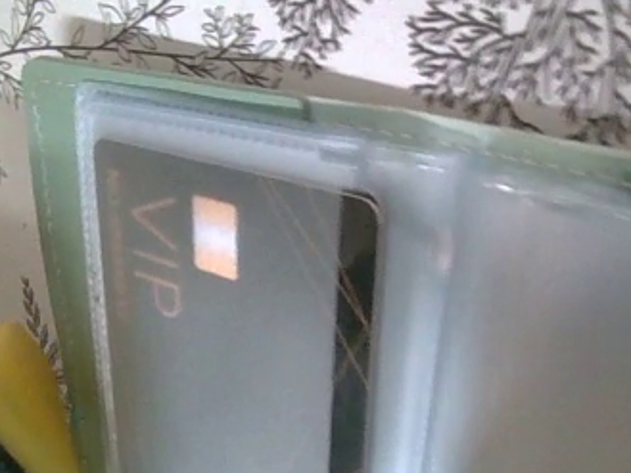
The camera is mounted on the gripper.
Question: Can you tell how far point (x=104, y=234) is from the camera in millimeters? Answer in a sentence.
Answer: The camera is 135 millimeters from point (x=104, y=234).

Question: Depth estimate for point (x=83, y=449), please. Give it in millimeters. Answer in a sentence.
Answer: I'd say 154 millimeters.

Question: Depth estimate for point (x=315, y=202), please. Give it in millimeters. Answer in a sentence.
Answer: It's about 103 millimeters away.

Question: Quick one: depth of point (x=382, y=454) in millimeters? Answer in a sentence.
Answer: That's 105 millimeters.

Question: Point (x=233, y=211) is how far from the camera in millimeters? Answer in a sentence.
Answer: It's roughly 113 millimeters from the lens.

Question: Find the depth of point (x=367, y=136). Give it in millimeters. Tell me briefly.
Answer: About 97 millimeters from the camera.

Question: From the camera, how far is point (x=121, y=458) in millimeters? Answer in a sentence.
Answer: It's roughly 145 millimeters from the lens.

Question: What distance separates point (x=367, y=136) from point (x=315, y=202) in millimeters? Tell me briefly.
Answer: Just about 12 millimeters.

